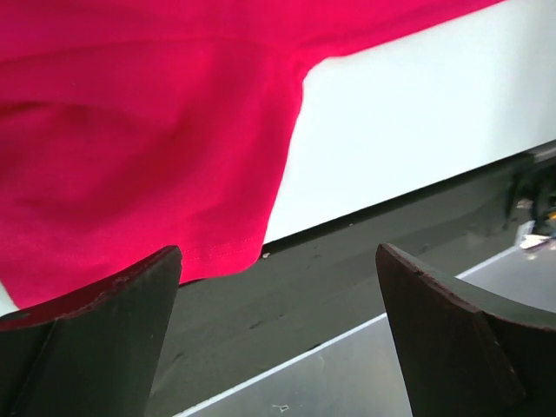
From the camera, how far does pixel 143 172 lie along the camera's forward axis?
0.586 ft

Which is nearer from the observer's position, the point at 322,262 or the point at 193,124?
the point at 193,124

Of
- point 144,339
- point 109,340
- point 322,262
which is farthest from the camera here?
point 322,262

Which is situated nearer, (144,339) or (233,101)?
(144,339)

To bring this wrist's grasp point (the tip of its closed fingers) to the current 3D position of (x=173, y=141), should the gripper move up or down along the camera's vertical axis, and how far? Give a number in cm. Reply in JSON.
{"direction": "up", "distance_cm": 5.5}

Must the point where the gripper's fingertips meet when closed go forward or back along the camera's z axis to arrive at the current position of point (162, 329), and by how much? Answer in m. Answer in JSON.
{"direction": "back", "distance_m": 0.023}

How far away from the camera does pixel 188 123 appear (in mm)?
178

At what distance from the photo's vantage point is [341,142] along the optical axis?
0.233 m

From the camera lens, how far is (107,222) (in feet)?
0.595

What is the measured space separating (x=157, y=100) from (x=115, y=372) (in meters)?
0.125

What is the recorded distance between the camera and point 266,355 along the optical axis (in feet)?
0.948

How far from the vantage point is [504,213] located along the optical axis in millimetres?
368

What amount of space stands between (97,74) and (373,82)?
0.162 meters

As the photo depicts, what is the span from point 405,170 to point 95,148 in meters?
0.220

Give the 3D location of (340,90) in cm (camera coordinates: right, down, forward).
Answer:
(3.7, -7.6, 21.5)

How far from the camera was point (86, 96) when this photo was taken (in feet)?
0.499

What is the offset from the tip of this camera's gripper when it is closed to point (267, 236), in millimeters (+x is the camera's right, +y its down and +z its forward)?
(-8, 0, 89)

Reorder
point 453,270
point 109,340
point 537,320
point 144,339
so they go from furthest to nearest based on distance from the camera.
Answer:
point 453,270 → point 144,339 → point 109,340 → point 537,320

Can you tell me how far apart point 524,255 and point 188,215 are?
446 mm

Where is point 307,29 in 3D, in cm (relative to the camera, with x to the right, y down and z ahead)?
(1.4, -10.1, 18.6)

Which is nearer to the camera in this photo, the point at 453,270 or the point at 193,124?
the point at 193,124

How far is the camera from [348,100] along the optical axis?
221 mm

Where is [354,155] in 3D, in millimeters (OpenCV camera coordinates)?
(52, -40, 243)

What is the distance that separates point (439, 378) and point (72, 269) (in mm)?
183

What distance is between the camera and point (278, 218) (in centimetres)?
23.6

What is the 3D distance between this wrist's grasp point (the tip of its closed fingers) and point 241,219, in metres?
0.072

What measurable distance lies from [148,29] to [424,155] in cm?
21.9
